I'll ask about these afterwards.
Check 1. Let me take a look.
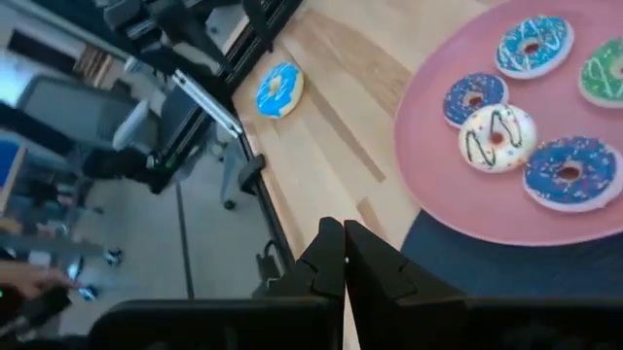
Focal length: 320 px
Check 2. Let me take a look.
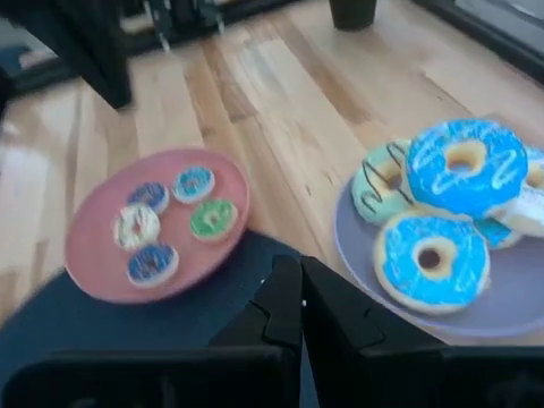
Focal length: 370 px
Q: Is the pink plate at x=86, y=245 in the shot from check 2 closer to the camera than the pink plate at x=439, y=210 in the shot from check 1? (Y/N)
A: N
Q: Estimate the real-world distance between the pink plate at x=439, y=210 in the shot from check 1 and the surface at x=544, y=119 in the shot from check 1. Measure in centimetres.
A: 10.1 cm
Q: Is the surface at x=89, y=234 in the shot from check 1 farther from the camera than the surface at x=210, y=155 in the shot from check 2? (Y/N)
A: Y
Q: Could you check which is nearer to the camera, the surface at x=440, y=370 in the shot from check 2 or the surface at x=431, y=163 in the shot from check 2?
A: the surface at x=440, y=370 in the shot from check 2
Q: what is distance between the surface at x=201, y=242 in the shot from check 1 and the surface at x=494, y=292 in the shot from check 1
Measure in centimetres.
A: 215.0 cm
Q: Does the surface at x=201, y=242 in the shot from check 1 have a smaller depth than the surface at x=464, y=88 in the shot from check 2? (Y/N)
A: N
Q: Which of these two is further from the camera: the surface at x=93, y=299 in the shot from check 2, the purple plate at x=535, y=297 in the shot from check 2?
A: the surface at x=93, y=299 in the shot from check 2
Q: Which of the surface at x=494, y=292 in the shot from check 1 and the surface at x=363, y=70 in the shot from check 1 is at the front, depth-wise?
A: the surface at x=494, y=292 in the shot from check 1
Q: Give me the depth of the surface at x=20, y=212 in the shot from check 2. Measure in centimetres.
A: 46.0 cm
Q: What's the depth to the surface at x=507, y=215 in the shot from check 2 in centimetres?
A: 28.0 cm
